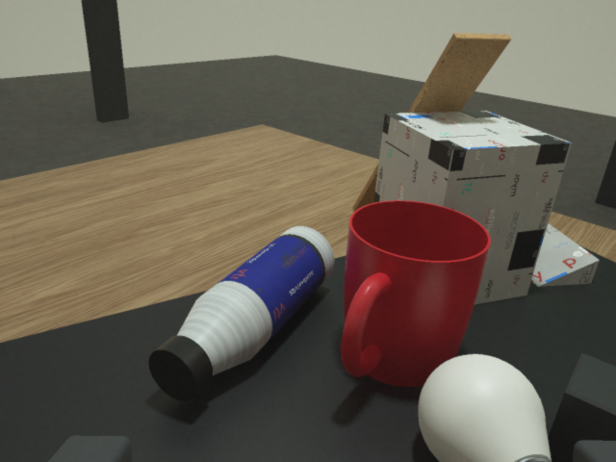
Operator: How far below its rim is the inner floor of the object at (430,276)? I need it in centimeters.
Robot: 8.1 cm
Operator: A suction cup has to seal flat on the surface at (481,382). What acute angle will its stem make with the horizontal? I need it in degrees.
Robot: 71°
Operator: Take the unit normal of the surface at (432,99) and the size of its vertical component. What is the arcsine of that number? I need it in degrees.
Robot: 35°
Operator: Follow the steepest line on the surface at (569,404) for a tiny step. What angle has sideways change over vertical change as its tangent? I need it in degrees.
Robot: 0°
